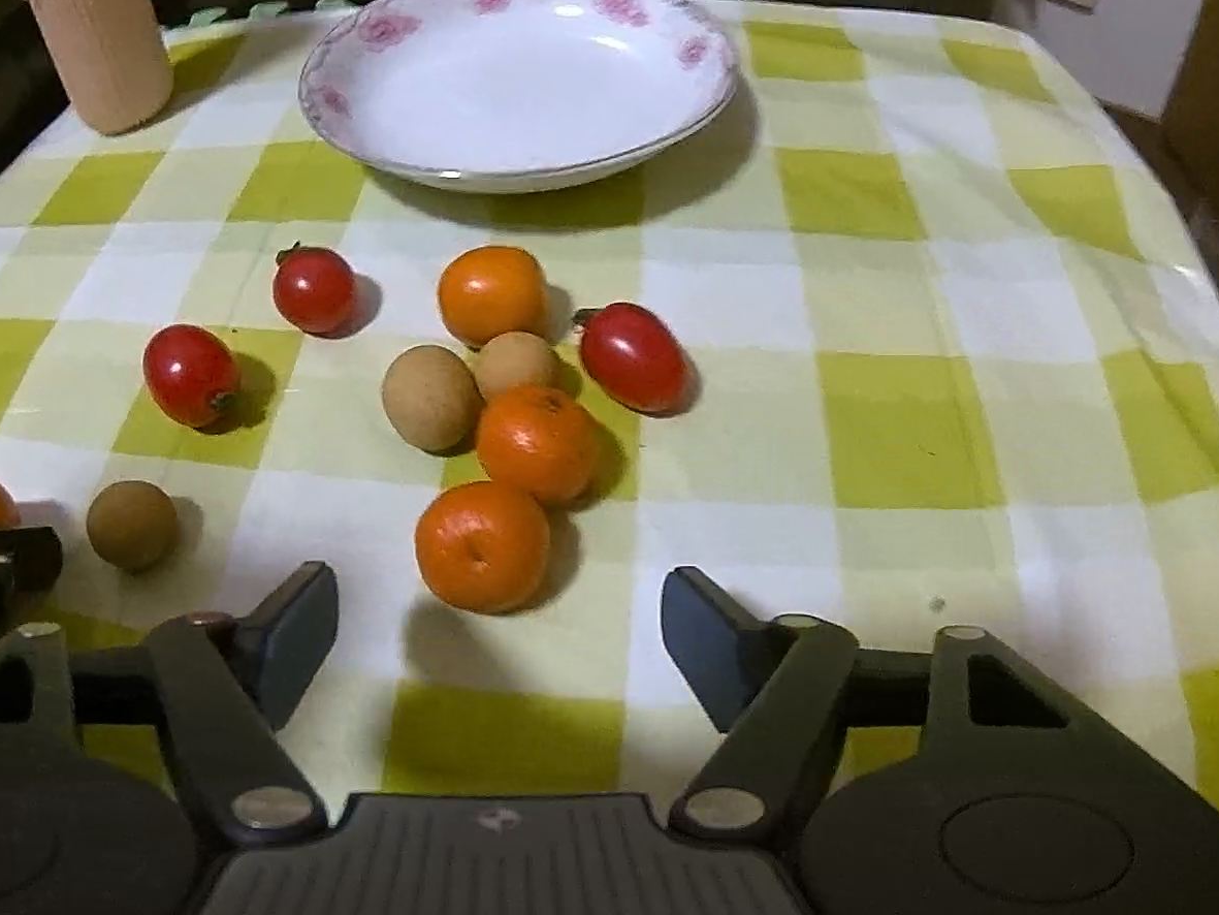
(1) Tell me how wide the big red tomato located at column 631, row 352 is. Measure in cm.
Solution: My estimate is 2.8 cm.
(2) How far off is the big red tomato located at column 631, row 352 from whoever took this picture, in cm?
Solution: About 21.7 cm from the camera.
